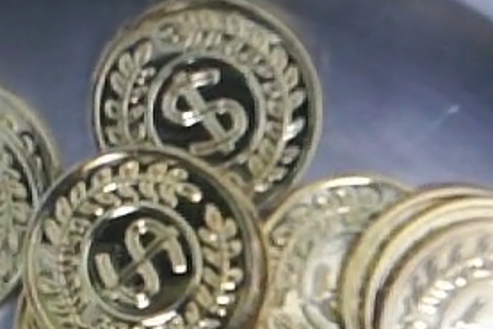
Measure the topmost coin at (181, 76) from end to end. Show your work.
Actual size ≈ 3.3 cm
Edges: (106, 49), (318, 127)
Size in pixels = √((318 − 106)² + (127 − 49)²) = 226 px
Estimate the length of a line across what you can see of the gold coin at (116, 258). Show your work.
Actual size ≈ 3.3 cm
Edges: (32, 243), (261, 286)
Size in pixels = √((261 − 32)² + (286 − 243)²) = 233 px
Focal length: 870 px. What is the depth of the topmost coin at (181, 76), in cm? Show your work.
Depth = focal length × actual size ÷ size in pixels = 870 × 3.3 ÷ 226 = 12.7 cm
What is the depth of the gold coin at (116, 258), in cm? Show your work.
Depth = focal length × actual size ÷ size in pixels = 870 × 3.3 ÷ 233 = 12.3 cm
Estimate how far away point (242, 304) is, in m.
0.12
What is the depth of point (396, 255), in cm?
12.5
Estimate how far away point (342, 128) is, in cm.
13.2
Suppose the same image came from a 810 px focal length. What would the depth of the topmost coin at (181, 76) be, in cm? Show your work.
Depth = focal length × actual size ÷ size in pixels = 810 × 3.3 ÷ 226 = 11.8 cm
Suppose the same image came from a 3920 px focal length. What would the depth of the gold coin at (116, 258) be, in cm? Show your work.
Depth = focal length × actual size ÷ size in pixels = 3920 × 3.3 ÷ 233 = 55.5 cm
